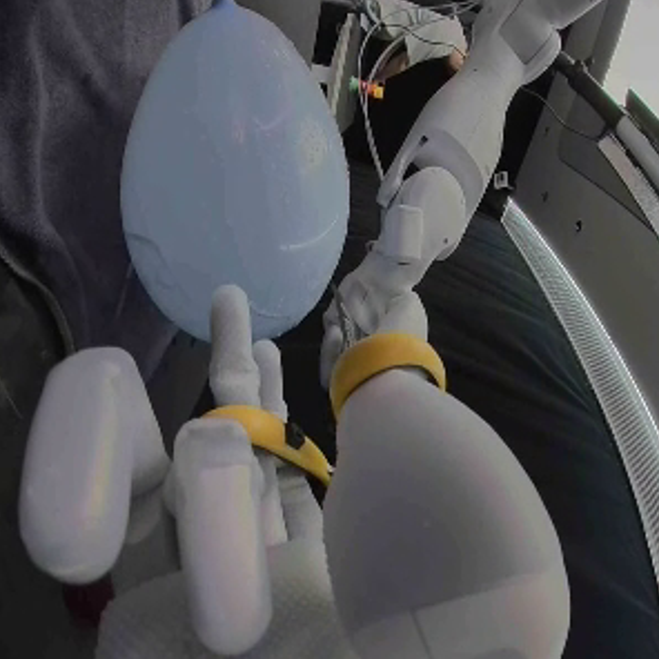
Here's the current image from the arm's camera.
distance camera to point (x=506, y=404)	1.1 m
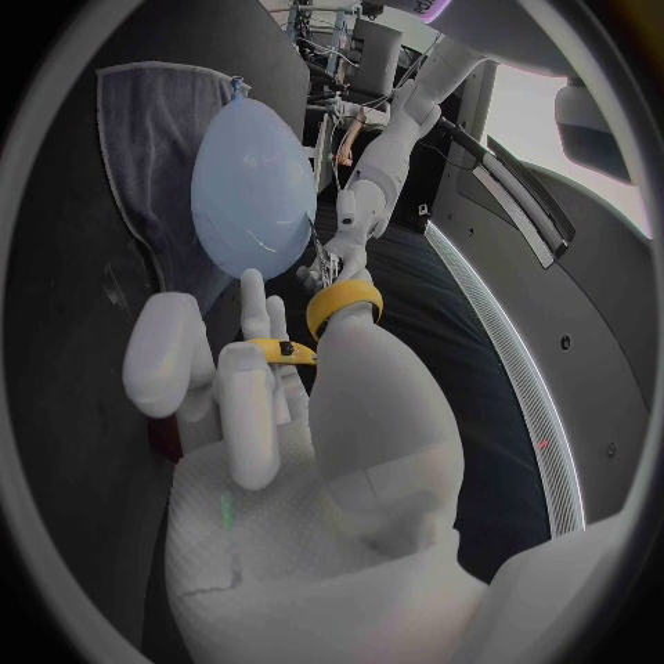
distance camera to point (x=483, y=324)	1.4 m
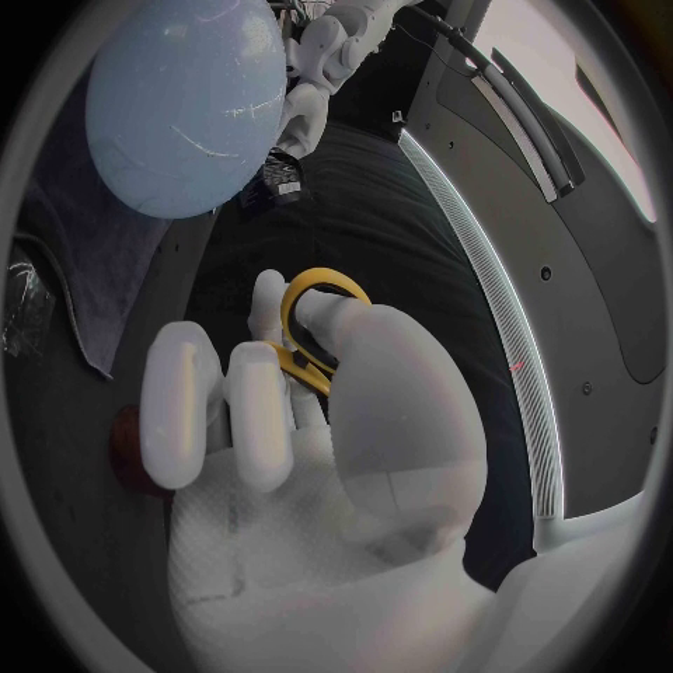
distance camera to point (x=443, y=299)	1.0 m
